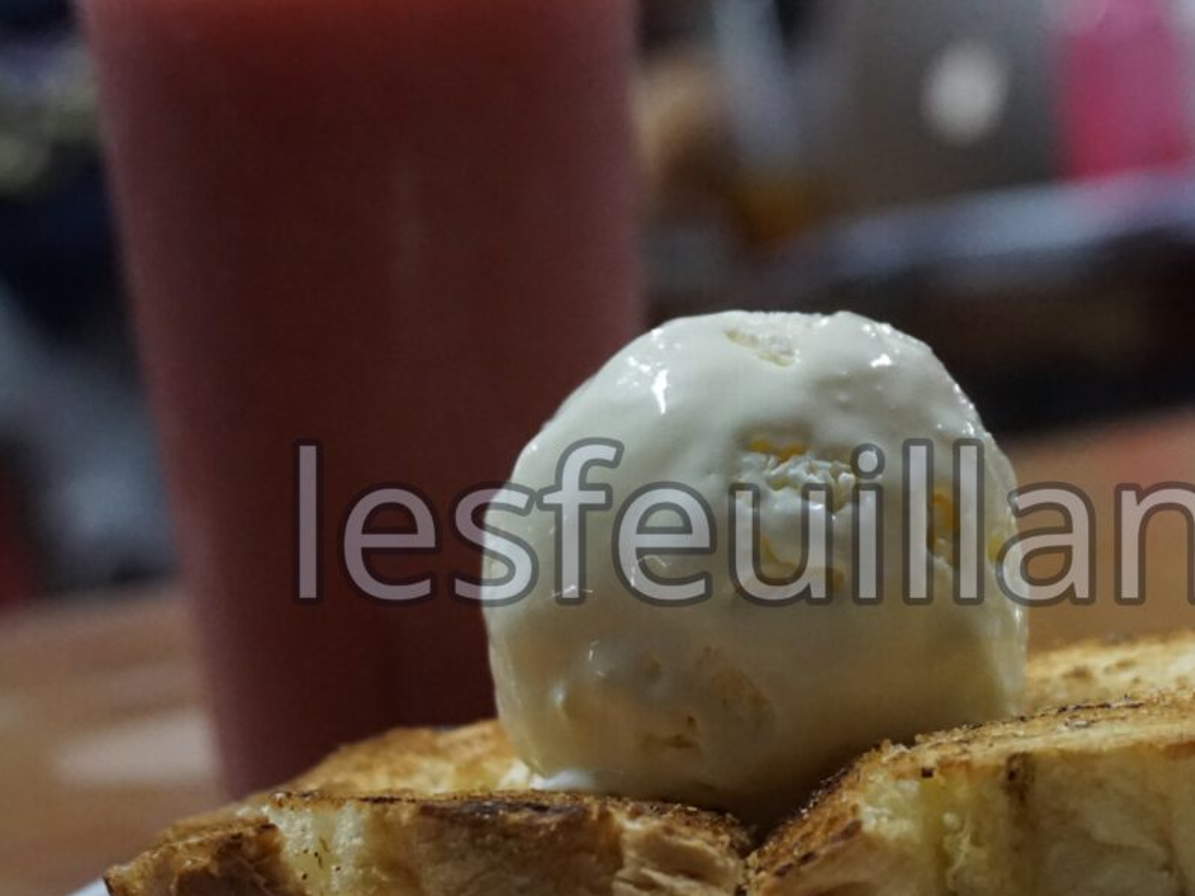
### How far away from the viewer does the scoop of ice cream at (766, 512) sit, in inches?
11.3in.

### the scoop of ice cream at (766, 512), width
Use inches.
1.6in.

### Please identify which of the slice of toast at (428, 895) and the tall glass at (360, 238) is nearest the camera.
The slice of toast.

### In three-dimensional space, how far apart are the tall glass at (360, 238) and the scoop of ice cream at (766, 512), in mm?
107mm.

